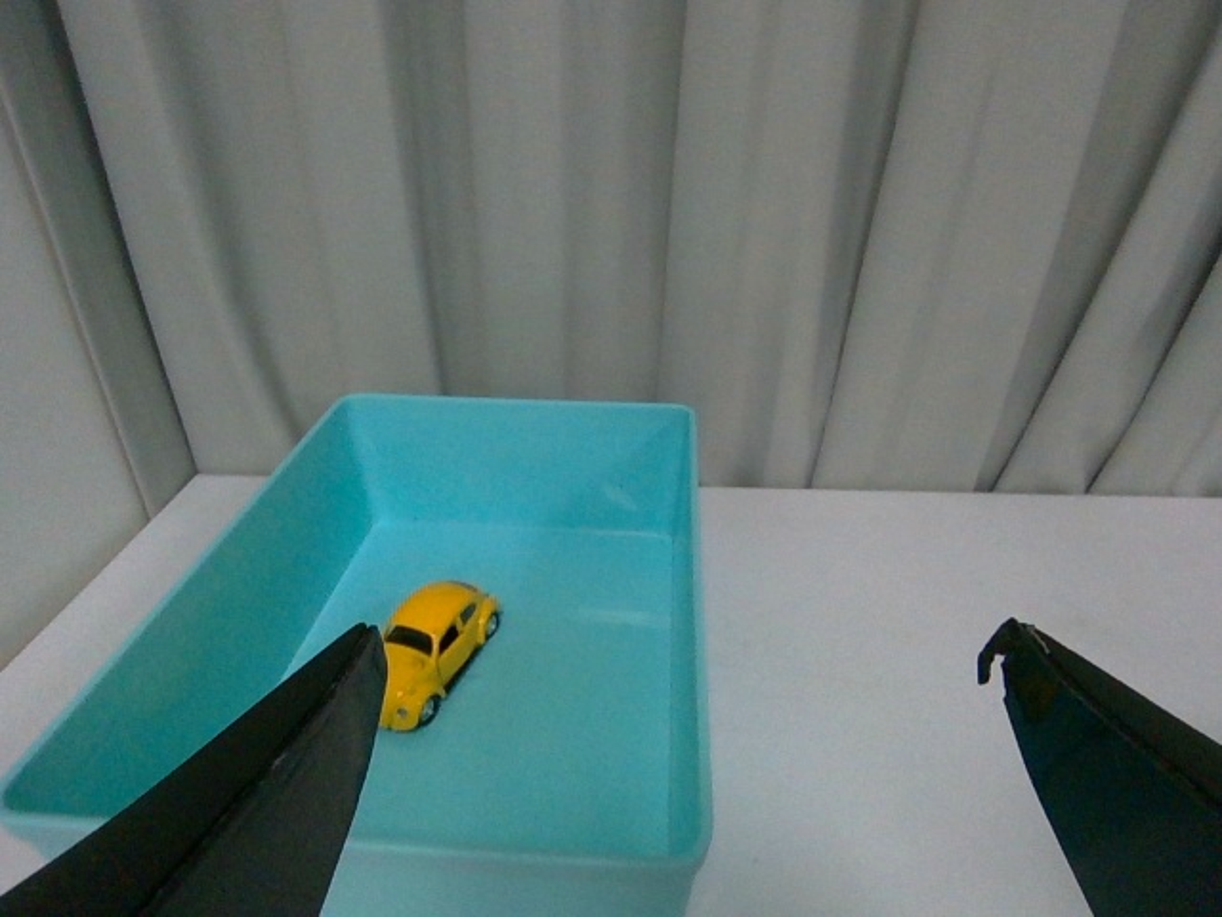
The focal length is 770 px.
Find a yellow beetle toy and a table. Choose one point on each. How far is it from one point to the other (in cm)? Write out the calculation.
Yellow beetle toy: pixel (436, 654), depth ≈ 37.9 cm
Table: pixel (900, 631), depth ≈ 47.1 cm
Difference across the image ≈ 26.6 cm
Depth difference = 47.1 − 37.9 = 9.2 cm
Distance = √(difference across the image² + depth difference²) = √(26.6² + 9.2²) = 28.1 cm
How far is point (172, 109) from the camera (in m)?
0.442
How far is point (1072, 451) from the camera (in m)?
0.549
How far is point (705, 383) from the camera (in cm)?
52.7
